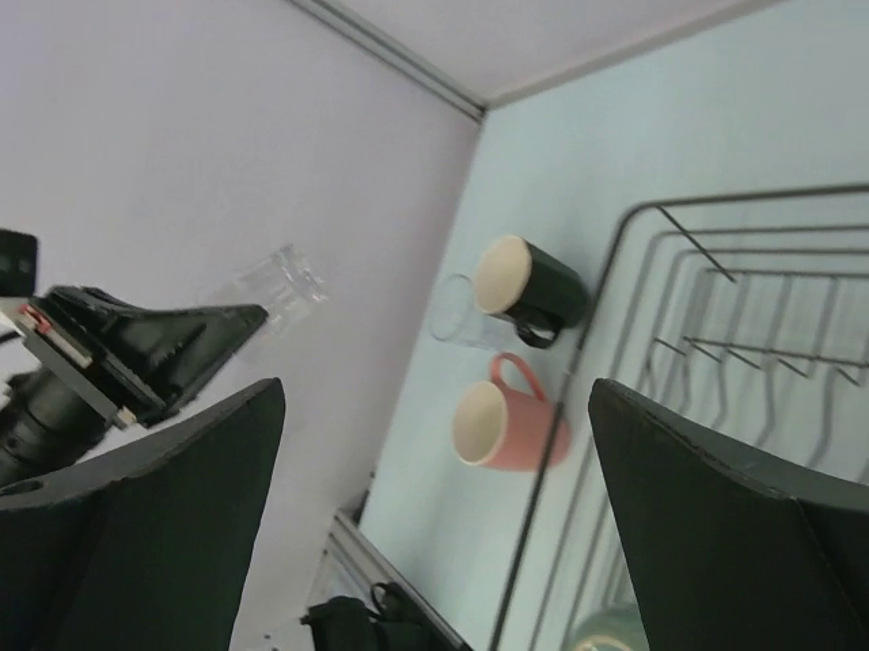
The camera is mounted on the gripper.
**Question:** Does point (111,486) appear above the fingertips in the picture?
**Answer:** No

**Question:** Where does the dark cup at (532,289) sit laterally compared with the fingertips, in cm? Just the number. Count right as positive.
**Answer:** 8.9

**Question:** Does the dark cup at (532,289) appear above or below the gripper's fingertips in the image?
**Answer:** Above

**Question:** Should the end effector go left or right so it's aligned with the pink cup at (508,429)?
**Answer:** right

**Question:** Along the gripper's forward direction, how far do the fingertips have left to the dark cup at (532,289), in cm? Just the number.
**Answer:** 26.8

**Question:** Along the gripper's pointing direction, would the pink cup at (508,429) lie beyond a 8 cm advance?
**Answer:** Yes

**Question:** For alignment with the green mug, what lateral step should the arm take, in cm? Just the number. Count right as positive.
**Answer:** 11.2

